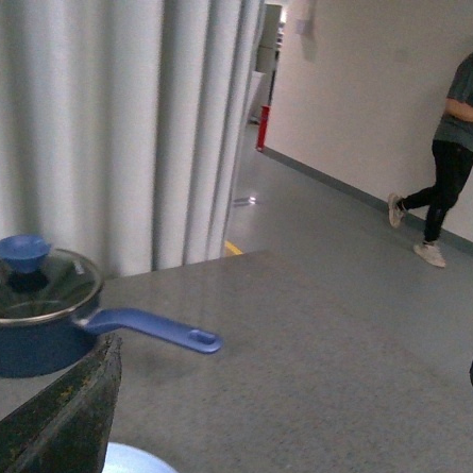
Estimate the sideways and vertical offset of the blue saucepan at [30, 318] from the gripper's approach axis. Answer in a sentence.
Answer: Go 25.7 centimetres to the left and 21.3 centimetres down.
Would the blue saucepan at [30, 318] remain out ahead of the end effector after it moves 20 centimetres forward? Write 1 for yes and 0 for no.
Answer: 1
